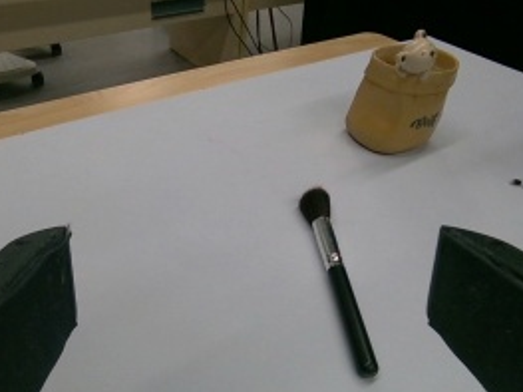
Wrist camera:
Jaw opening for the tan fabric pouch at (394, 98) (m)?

0.078 m.

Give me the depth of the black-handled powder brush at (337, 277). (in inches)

10.8 in.

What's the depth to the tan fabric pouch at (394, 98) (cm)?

36.8 cm.

